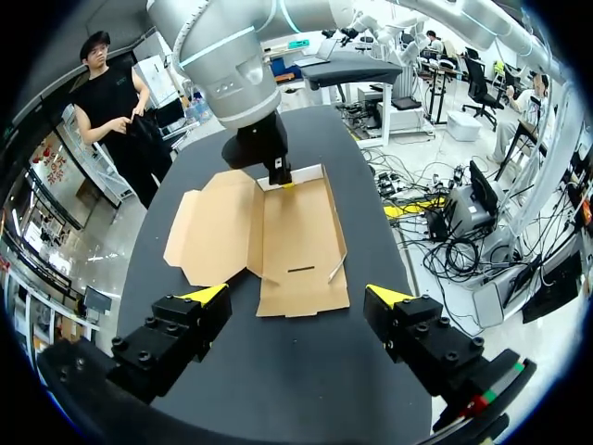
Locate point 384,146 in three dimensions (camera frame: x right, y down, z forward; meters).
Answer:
(0.802, -0.652, 1.598)

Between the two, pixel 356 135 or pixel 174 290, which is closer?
pixel 174 290

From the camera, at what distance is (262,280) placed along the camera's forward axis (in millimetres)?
311

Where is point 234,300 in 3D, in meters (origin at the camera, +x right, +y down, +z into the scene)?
(-0.107, 0.142, 0.299)

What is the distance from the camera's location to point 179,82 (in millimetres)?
3037

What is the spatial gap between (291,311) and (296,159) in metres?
0.354

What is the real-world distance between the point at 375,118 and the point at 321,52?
862 millimetres

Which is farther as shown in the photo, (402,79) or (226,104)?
(402,79)

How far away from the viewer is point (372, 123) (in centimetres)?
169.4

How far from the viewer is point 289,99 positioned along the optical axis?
204.0 cm

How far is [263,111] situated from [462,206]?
106.2 centimetres

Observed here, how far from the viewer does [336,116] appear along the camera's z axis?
1.916 ft

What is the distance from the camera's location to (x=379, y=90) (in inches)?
66.50

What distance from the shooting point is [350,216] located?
34.9 cm

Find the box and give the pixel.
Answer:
[296,243]

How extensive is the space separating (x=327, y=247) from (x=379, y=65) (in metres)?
1.466

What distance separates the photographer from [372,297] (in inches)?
3.92

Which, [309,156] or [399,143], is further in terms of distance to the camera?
[399,143]
